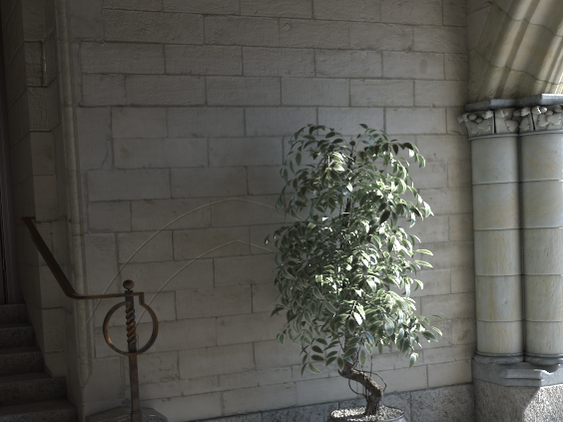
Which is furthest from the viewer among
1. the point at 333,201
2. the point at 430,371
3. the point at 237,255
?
the point at 430,371

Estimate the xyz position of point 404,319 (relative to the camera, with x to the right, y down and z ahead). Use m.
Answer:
(0.52, 0.45, 3.67)

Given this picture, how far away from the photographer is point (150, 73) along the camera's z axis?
391 centimetres

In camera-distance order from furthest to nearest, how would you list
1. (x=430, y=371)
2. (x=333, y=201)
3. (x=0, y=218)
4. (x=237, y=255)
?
(x=0, y=218) → (x=430, y=371) → (x=237, y=255) → (x=333, y=201)

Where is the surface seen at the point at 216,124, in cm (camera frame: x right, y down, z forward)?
(-29, -39, 403)

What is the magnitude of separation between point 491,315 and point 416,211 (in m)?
1.06

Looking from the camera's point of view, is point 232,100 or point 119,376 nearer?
point 119,376

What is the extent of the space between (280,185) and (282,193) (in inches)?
10.5

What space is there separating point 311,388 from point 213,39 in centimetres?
168

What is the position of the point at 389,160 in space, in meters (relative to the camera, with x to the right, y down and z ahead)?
(0.49, -0.23, 4.06)

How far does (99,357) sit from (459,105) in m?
2.20

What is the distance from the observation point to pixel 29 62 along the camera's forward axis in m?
4.09

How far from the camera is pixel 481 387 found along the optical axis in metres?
4.47

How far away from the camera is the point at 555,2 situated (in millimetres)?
4196

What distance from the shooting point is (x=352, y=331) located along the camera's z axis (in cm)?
348

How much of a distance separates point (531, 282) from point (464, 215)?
0.48 metres

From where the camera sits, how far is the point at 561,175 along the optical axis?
4.32 metres

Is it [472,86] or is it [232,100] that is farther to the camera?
[472,86]

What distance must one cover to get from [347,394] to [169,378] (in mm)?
910

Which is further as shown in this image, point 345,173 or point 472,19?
point 472,19

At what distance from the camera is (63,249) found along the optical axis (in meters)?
3.96

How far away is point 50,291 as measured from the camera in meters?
4.09

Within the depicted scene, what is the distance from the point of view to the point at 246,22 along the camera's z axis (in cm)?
410
